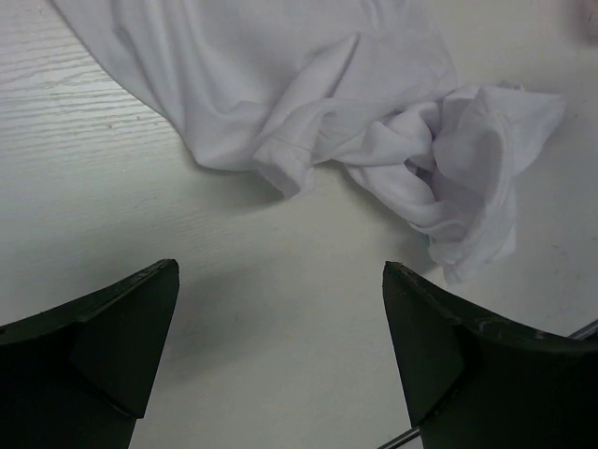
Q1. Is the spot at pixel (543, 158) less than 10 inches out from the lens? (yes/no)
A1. No.

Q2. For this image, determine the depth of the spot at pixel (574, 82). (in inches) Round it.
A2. 17 inches.

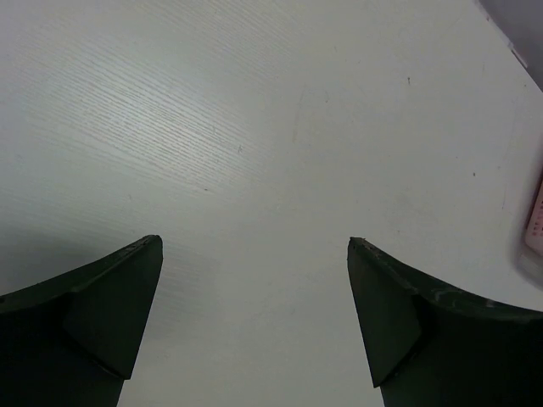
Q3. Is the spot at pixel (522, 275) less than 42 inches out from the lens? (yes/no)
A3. Yes.

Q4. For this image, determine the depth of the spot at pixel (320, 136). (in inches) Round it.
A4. 15 inches.

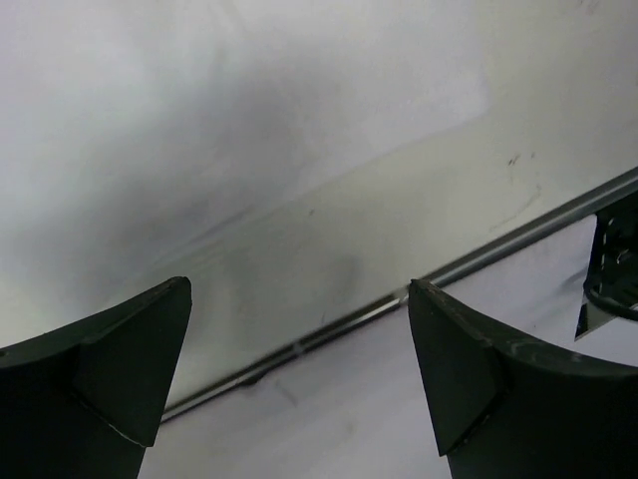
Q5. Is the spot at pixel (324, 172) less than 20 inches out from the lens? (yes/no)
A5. Yes.

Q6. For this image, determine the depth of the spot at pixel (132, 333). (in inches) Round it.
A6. 4 inches.

